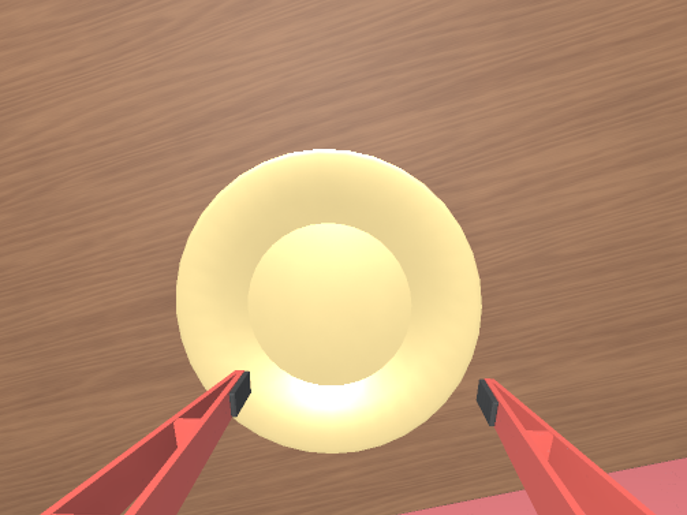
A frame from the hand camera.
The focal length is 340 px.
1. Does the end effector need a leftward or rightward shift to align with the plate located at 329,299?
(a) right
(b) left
b
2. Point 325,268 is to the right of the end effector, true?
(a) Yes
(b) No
b
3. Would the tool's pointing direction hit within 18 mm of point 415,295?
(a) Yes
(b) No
b
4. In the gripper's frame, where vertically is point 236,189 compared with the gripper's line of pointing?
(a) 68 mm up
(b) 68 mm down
a
